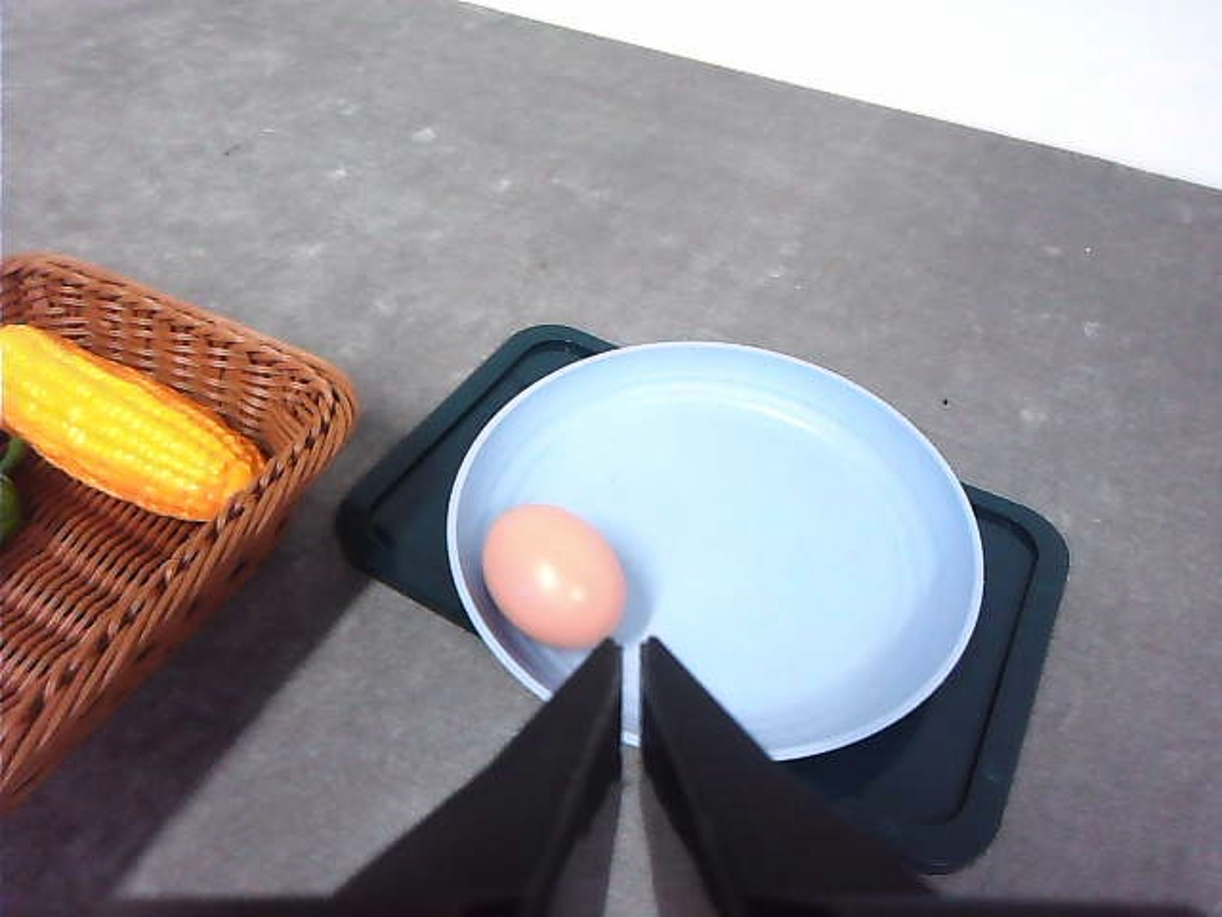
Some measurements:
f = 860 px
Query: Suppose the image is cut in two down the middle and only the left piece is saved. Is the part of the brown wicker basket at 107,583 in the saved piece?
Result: Yes.
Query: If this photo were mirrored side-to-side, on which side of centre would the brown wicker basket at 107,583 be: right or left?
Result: Right.
